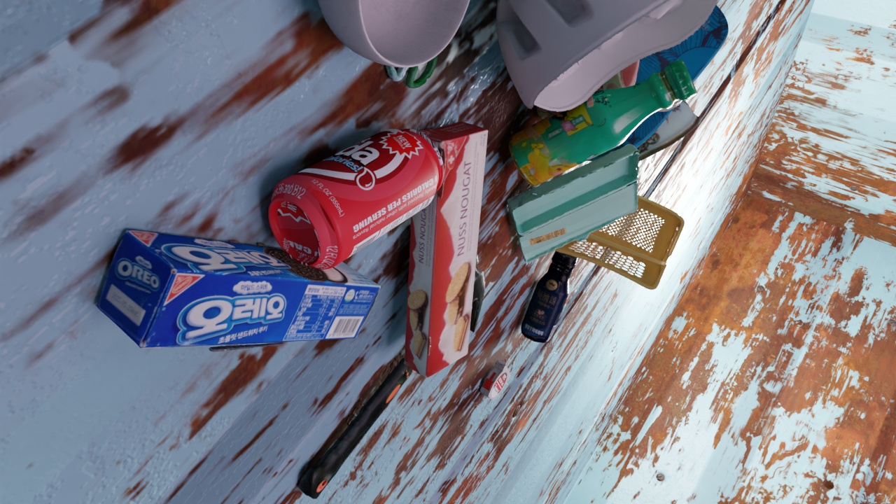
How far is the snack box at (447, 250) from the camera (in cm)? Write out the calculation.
Edge pixels: (453, 123), (434, 374)
Physical size across the line of sight ≈ 26.6 cm
Apparent size = √((453 − 434)² + (374 − 123)²) = 252 px
Focal length ≈ 640 px
Distance = focal length × physical size ÷ apparent size = 640 × 26.6 ÷ 252 = 67.6 cm
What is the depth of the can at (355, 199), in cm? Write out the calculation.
Edge pixels: (277, 242), (434, 145)
Physical size across the line of sight ≈ 14.8 cm
Apparent size = √((434 − 277)² + (242 − 145)²) = 185 px
Distance = focal length × physical size ÷ apparent size = 640 × 14.8 ÷ 185 = 51.2 cm
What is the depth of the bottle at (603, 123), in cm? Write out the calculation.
Edge pixels: (516, 166), (690, 76)
Physical size across the line of sight ≈ 22.3 cm
Apparent size = √((690 − 516)² + (166 − 76)²) = 196 px
Distance = focal length × physical size ÷ apparent size = 640 × 22.3 ÷ 196 = 72.8 cm
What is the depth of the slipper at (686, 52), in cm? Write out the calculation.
Edge pixels: (715, 7), (662, 144)
Physical size across the line of sight ≈ 19.4 cm
Apparent size = √((715 − 662)² + (144 − 7)²) = 147 px
Distance = focal length × physical size ÷ apparent size = 640 × 19.4 ÷ 147 = 84.5 cm
